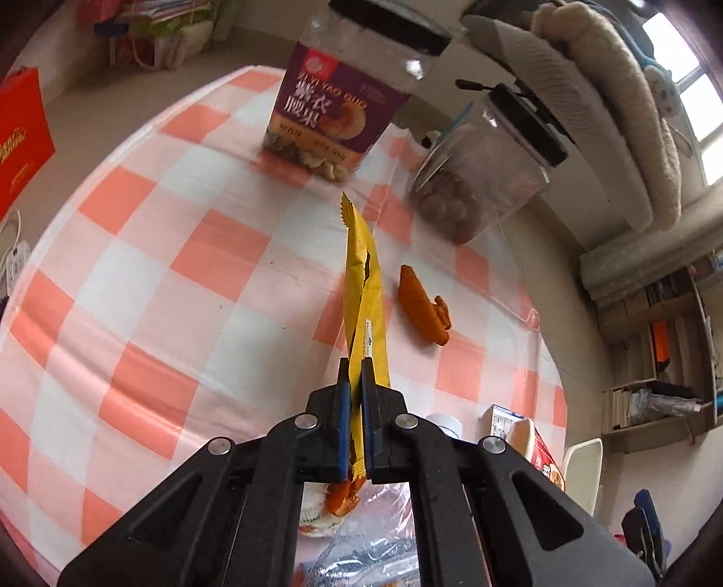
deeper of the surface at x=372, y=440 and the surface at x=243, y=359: the surface at x=243, y=359
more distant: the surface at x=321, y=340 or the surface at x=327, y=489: the surface at x=321, y=340
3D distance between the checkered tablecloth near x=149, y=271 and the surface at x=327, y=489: 176 mm
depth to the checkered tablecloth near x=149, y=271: 150 mm
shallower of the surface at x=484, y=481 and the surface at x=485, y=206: the surface at x=484, y=481
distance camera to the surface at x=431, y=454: 60 mm
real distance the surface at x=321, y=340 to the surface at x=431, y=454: 133 mm
